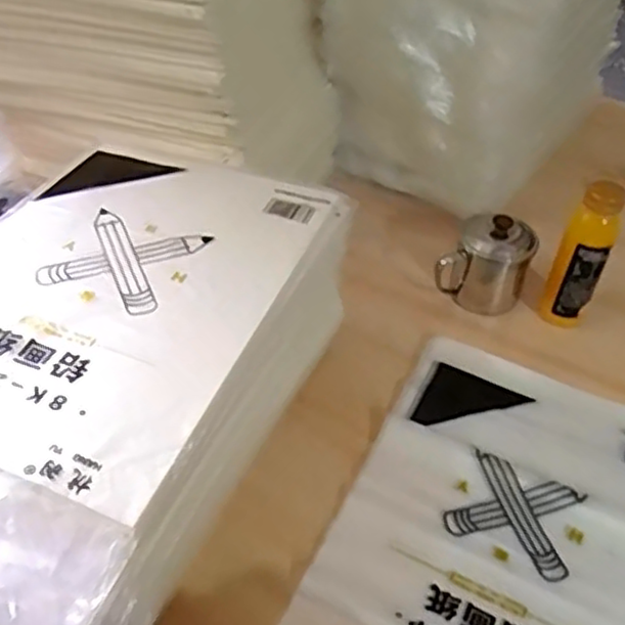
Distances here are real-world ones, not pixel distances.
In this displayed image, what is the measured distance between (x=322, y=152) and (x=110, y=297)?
0.49 meters

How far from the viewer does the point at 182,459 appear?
442 millimetres

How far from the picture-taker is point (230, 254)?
22.88 inches

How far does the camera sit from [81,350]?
1.619 feet

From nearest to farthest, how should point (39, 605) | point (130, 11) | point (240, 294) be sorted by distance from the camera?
point (39, 605) → point (240, 294) → point (130, 11)

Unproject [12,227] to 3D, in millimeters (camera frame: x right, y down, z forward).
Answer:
(-258, -73, 582)

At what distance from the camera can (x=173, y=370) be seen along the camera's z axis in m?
0.49

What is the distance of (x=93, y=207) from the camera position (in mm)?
613

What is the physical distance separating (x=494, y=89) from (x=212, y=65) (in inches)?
13.17

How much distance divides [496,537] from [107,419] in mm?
370

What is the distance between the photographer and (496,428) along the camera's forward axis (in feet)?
2.34

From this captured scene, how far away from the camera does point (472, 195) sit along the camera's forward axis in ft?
3.03

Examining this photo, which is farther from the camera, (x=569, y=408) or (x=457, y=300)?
(x=457, y=300)

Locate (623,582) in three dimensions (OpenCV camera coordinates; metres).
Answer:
(0.262, 0.228, 0.600)

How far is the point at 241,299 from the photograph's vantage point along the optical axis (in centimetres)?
53.9

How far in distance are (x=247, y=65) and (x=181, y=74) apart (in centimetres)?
7.1

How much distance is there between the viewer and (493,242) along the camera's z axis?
2.642 feet

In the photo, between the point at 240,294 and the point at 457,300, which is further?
the point at 457,300

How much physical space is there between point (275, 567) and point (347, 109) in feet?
1.98

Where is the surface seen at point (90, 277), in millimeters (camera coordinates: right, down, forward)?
(-179, -28, 548)

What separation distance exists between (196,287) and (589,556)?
41.2cm

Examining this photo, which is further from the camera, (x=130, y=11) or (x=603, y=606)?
(x=130, y=11)

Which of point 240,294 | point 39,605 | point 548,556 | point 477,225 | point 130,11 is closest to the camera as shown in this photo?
point 39,605
